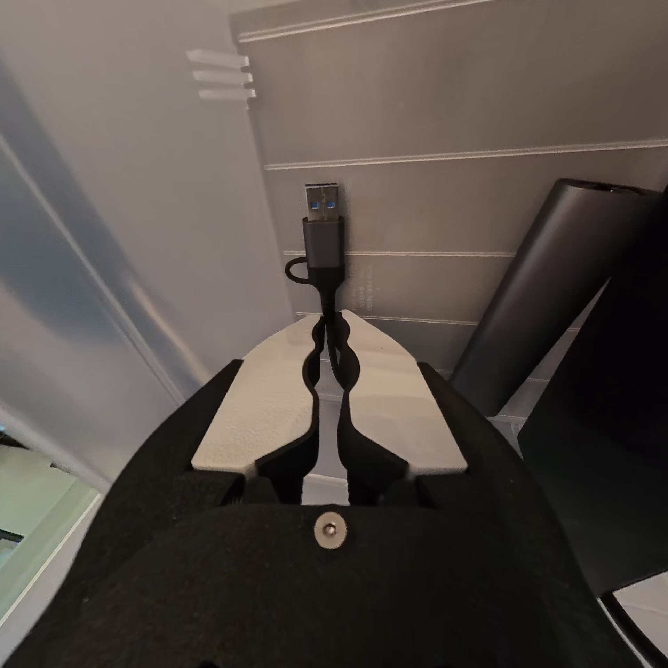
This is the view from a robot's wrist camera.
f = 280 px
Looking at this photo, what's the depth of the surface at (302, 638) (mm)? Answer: around 38 mm
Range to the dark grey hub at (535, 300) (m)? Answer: around 0.101 m
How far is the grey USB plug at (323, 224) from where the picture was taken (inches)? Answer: around 4.1 in
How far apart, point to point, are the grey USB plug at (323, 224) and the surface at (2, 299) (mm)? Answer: around 252 mm
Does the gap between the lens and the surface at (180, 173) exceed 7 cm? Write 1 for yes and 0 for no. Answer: 1
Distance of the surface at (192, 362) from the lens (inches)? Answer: around 8.0 in
